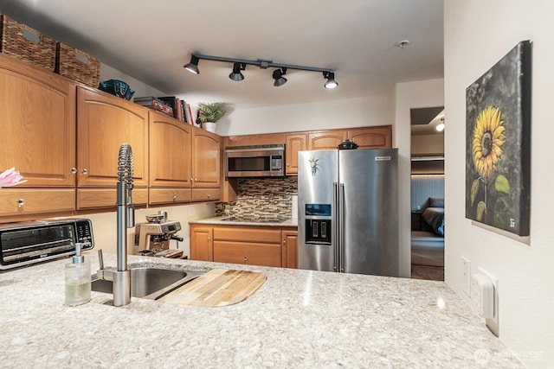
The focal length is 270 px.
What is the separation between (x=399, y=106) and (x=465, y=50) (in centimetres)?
204

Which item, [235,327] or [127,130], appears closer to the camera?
[235,327]

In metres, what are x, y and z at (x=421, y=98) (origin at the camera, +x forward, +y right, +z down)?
(2.72, 1.49, -0.88)

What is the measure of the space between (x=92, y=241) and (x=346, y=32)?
2.21 m

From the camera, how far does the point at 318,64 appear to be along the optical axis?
2.30 meters

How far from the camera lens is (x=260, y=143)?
11.5ft

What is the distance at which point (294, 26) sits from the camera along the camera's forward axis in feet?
5.75

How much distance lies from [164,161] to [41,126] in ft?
3.26

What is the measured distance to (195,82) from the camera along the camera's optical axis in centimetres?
269

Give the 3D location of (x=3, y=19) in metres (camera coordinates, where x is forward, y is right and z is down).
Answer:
(1.34, -1.39, -0.84)

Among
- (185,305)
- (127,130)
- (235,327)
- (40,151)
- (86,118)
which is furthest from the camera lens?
(127,130)

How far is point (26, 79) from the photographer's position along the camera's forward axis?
139 centimetres

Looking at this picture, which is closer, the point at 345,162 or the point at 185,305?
the point at 185,305

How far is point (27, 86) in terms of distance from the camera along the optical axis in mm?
1390

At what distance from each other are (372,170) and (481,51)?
6.08ft

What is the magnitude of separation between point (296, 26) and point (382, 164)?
1490 mm

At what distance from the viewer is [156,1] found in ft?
4.96

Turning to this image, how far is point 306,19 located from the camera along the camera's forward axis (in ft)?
5.53

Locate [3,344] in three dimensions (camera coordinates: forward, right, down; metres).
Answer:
(0.69, -0.71, 0.42)

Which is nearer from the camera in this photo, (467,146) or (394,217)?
(467,146)

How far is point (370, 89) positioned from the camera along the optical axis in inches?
115

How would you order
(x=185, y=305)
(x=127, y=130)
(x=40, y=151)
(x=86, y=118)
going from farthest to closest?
(x=127, y=130), (x=86, y=118), (x=40, y=151), (x=185, y=305)

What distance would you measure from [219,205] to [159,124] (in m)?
1.71
